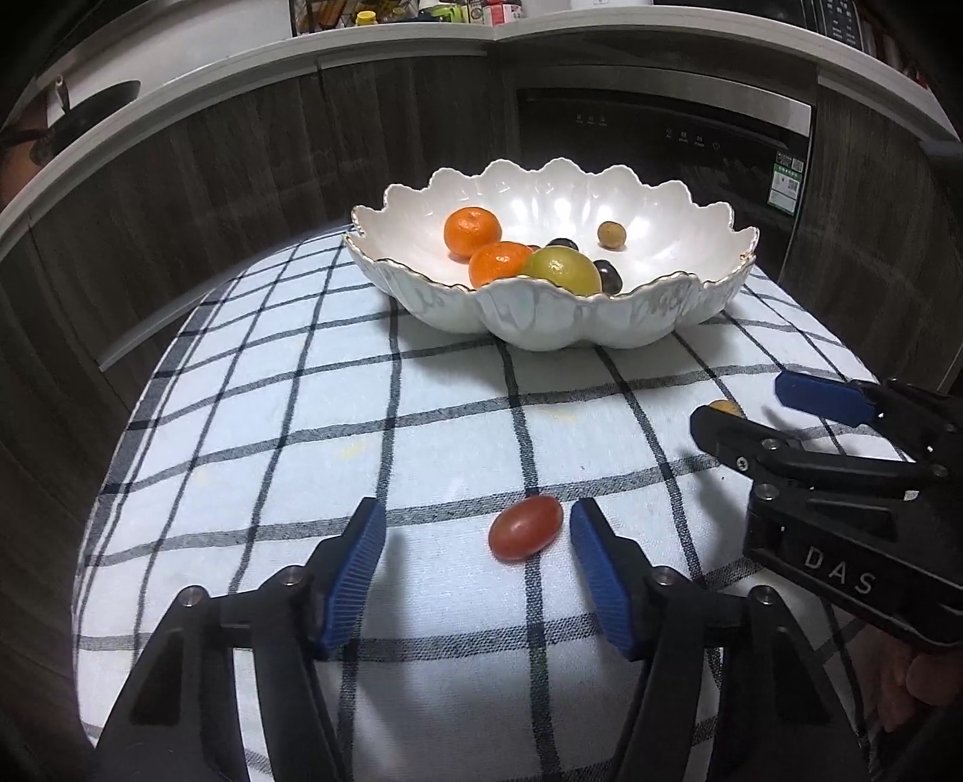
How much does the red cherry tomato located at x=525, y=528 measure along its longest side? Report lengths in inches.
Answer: 1.2 inches
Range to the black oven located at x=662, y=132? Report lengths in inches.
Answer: 16.2 inches
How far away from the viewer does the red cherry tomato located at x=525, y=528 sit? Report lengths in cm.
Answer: 12.1 centimeters
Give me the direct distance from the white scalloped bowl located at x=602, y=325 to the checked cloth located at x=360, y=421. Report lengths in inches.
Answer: 4.9 inches
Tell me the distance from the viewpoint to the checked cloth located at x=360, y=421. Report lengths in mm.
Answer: 181 millimeters
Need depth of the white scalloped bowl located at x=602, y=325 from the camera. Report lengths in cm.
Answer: 15.1 centimeters
